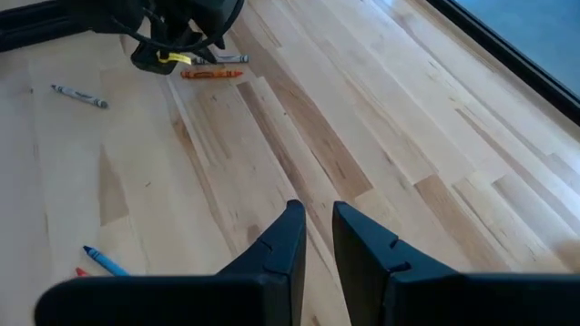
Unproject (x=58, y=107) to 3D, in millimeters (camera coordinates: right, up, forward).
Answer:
(-318, 76, 409)

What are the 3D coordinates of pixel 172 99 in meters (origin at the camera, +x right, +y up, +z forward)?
(-0.166, 0.090, 0.421)

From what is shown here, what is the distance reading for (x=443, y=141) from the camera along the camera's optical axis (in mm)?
394

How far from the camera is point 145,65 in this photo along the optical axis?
34.5 centimetres

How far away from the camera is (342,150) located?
38.4 centimetres

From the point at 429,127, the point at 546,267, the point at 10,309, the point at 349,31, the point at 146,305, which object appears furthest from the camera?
the point at 349,31

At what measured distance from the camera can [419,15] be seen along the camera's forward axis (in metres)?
0.530

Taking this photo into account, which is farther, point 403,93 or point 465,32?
point 465,32

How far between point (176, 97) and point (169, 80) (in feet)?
0.120

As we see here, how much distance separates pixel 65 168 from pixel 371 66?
44.4 cm

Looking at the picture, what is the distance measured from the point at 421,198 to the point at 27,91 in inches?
21.80

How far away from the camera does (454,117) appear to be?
415 millimetres

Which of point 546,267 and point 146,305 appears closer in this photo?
point 146,305

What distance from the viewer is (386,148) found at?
15.23 inches

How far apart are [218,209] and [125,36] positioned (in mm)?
351

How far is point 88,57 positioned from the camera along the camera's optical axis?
18.04 inches

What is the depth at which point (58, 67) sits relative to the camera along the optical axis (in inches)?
17.59

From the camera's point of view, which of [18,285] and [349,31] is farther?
[349,31]

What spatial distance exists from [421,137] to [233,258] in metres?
0.286

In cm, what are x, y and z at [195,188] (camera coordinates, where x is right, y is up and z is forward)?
(-11.2, -3.1, 35.4)

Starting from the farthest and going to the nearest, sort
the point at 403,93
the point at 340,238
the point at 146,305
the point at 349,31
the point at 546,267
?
the point at 349,31
the point at 403,93
the point at 546,267
the point at 340,238
the point at 146,305

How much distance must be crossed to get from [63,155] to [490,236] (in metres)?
0.523

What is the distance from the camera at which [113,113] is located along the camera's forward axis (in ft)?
1.334
